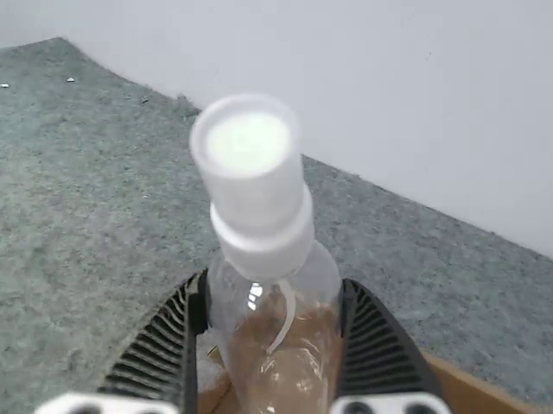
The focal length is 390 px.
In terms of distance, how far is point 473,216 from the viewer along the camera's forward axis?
33.0 cm

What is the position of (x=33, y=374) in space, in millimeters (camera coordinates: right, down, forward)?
(-137, 91, 212)

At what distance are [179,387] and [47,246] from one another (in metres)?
0.247

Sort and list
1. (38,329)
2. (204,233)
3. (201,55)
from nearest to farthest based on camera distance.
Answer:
(38,329), (204,233), (201,55)

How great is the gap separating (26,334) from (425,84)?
31.7 centimetres

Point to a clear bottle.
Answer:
(272, 336)

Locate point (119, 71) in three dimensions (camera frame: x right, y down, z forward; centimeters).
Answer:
(-20.7, -17.2, 49.2)

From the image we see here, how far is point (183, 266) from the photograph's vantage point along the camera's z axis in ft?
0.907

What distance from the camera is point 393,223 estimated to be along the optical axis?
333 mm

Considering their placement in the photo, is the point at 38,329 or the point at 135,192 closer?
the point at 38,329

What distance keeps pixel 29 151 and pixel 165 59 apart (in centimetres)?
17.3

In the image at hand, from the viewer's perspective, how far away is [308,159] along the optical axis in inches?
15.68

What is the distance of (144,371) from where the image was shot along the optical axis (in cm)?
8.5

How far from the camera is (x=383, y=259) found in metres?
0.300

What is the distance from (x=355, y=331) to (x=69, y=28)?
57.7 centimetres

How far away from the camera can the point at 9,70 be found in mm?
475

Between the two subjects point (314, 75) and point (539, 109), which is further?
point (314, 75)

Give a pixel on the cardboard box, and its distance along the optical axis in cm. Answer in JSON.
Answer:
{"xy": [466, 379], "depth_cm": 17.7}

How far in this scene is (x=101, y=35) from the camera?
1.588 feet
